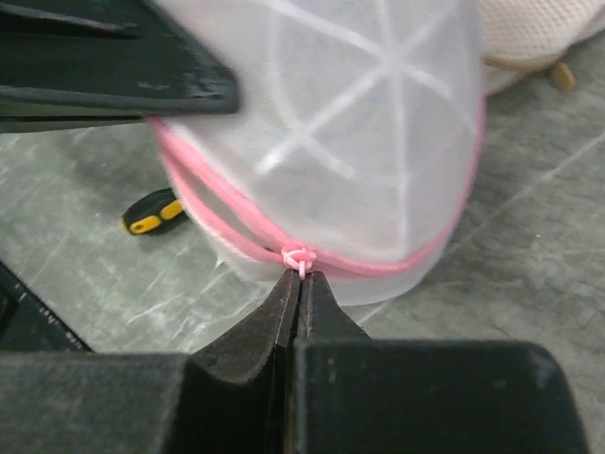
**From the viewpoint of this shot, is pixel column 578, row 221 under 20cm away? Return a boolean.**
False

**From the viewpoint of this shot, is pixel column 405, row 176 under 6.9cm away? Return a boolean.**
False

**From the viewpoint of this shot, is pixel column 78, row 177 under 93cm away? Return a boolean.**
True

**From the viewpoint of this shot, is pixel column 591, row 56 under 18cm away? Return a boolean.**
False

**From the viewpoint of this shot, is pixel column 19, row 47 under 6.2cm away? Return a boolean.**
False

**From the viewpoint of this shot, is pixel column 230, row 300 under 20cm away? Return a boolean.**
False

